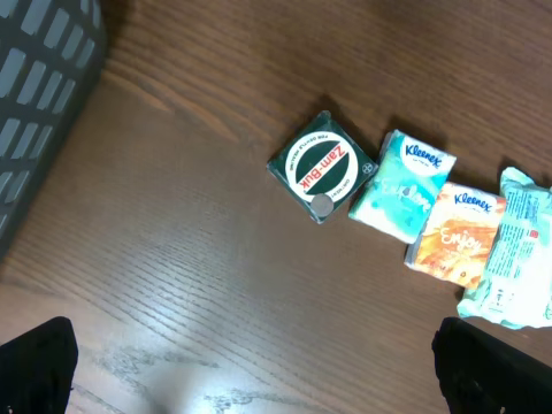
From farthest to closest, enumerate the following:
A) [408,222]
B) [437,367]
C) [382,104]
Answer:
[382,104], [408,222], [437,367]

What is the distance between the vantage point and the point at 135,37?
299mm

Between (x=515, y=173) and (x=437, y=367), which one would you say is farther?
(x=515, y=173)

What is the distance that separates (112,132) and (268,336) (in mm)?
217

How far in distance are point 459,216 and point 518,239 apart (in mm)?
47

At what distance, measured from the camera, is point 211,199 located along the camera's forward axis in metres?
0.310

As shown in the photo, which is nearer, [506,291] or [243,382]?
[506,291]

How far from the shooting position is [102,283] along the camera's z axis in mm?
309

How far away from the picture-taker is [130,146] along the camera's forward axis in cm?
30.4

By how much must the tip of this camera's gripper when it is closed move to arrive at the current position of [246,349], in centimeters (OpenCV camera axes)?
(-1.8, 8.8, 22.4)

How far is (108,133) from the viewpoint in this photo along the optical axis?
0.302m

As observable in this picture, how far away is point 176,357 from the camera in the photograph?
31.6cm

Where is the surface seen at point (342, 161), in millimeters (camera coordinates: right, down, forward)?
(49, -34, 286)

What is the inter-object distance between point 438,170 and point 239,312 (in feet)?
0.639

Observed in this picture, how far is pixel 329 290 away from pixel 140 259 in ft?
0.531

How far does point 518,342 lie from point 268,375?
8.46 inches

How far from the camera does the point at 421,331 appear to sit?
0.325 m

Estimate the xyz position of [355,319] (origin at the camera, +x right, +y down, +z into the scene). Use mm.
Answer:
(67, 95, 322)

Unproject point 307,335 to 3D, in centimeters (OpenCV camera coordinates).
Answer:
(2.6, 11.0, 32.1)

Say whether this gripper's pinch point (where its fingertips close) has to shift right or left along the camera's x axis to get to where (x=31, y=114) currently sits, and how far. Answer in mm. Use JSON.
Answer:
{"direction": "left", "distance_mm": 144}

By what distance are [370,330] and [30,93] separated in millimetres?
305

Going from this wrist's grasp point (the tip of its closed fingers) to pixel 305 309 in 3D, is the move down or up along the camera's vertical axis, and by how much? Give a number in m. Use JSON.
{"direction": "down", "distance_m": 0.054}

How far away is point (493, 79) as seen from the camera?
0.316 metres

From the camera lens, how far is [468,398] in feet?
0.266

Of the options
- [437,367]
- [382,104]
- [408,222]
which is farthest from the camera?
[382,104]

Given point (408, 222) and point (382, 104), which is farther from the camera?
point (382, 104)

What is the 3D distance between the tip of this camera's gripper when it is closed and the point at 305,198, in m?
0.200
